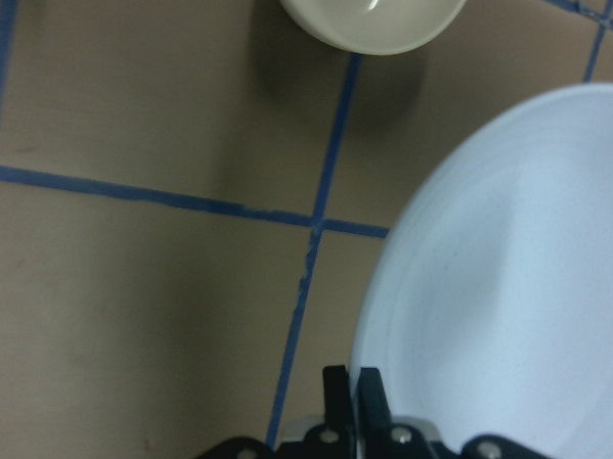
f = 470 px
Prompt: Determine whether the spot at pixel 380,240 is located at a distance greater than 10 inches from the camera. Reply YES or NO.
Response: YES

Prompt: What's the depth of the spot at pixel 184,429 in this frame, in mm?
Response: Maybe 393 millimeters.

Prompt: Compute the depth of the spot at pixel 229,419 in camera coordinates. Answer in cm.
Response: Looks like 40.5 centimeters.

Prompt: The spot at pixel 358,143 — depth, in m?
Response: Somewhere near 0.394 meters.

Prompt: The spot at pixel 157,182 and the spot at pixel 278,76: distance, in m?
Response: About 0.121 meters, straight-line.

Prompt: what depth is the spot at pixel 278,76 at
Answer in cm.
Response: It's roughly 36.0 centimeters from the lens.

